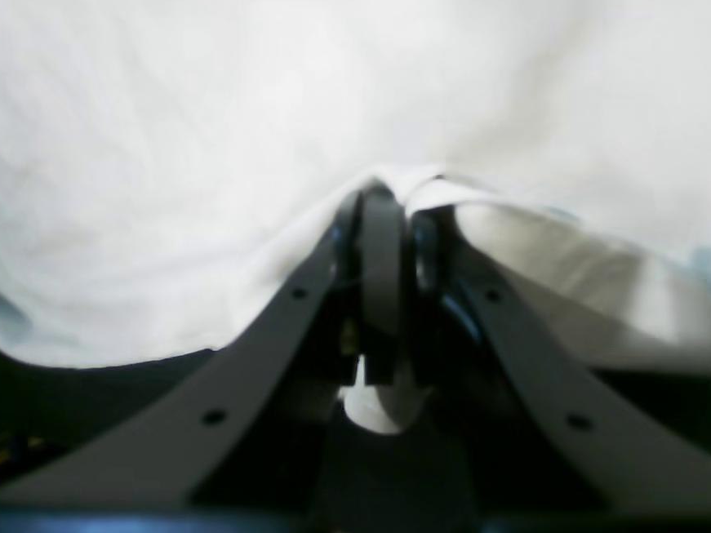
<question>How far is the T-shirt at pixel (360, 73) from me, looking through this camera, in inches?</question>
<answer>6.7 in.</answer>
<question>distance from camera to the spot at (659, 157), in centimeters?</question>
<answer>12.1 cm.</answer>
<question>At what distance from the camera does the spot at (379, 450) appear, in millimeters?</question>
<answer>211 mm.</answer>
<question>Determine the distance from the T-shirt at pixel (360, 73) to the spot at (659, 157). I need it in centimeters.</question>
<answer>10.7 cm.</answer>
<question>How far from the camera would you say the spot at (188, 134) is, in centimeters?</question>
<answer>23.6 cm.</answer>
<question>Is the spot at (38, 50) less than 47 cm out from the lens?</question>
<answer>Yep.</answer>
